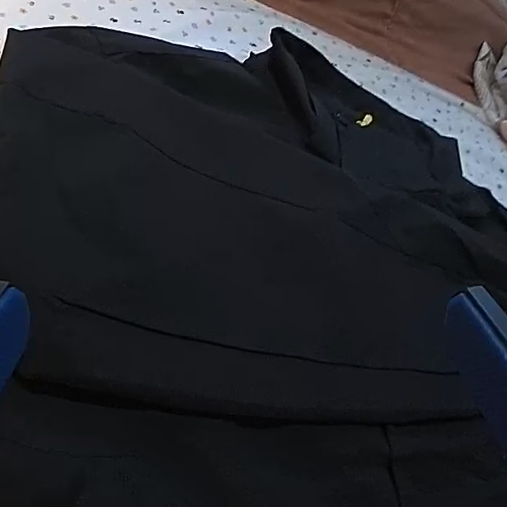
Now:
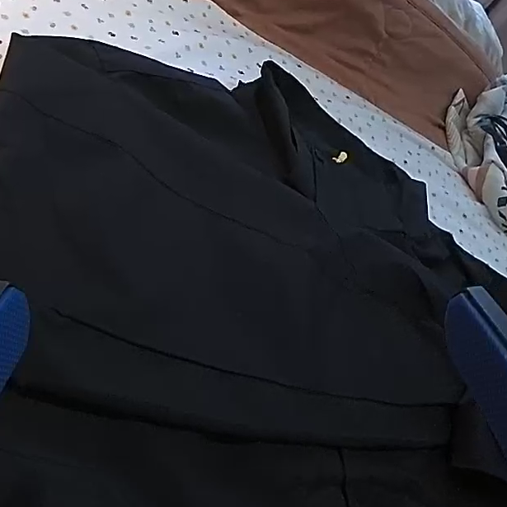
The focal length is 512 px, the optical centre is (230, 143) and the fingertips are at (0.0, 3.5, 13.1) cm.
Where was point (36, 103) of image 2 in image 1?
[34, 92]
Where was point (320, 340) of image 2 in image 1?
[354, 309]
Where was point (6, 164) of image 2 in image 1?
[4, 153]
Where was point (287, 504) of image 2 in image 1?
[328, 489]
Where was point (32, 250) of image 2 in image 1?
[34, 237]
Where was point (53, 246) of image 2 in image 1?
[56, 232]
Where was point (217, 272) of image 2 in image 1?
[236, 245]
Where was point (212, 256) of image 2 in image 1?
[230, 229]
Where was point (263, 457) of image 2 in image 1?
[299, 439]
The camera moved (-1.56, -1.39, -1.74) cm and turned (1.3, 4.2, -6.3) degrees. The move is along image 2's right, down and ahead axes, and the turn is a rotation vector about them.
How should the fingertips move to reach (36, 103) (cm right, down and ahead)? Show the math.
Match in image 1: (34, 92)
Lens distortion: significant, but it mostly cancels in the depth
Without the rotation = (34, 92) rotated by (-1.3, -4.2, 6.3) degrees = (-3, 78)
Parallax in x = -3 − 36 = -39 px
Pixels from centre = -3 − 230 = -233 px
Depth = (focal length × move right − pixels from centre × move ahead) / parallax = (512 × (-1.56) − (-233) × (-1.74)) / (-39) = (-798.72 − 405.42) / (-39) = -1204.14 / (-39) = 30.9 cm
Right of the camera ≈ -12.3 cm
Down from the camera ≈ -2.5 cm
From the fingertips = (right, down, depth) − fingertips = (-12.3, -2.5, 30.9) − (0.0, 3.5, 13.1) = (-12.3, -6.0, 17.8) cm
Between the fingers? no
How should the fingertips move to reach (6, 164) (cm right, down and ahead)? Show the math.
Match in image 1: (4, 153)
Lens distortion: significant, but it mostly cancels in the depth
Without the rotation = (4, 153) rotated by (-1.3, -4.2, 6.3) degrees = (-43, 137)
Parallax in x = -43 − 6 = -49 px
Pixels from centre = -43 − 230 = -273 px
Depth = (focal length × move right − pixels from centre × move ahead) / parallax = (512 × (-1.56) − (-273) × (-1.74)) / (-49) = (-798.72 − 475.02) / (-49) = -1273.74 / (-49) = 26.0 cm
Right of the camera ≈ -12.2 cm
Down from the camera ≈ 1.2 cm
From the fingertips = (right, down, depth) − fingertips = (-12.2, 1.2, 26.0) − (0.0, 3.5, 13.1) = (-12.2, -2.3, 12.9) cm
Between the fingers? no
